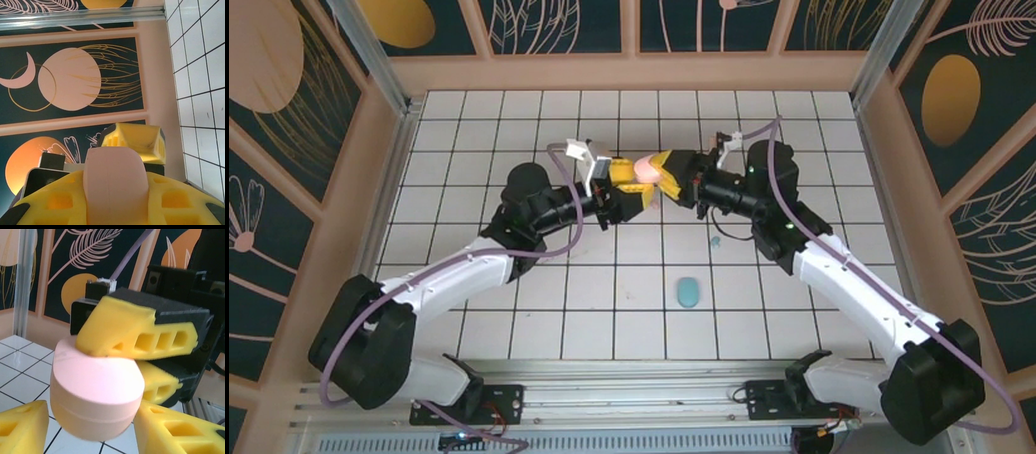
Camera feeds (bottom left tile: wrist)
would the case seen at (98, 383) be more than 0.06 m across No.
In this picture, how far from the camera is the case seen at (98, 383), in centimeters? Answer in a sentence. Along the camera's viewing axis, the case seen at (98, 383) is 7.1 cm out.
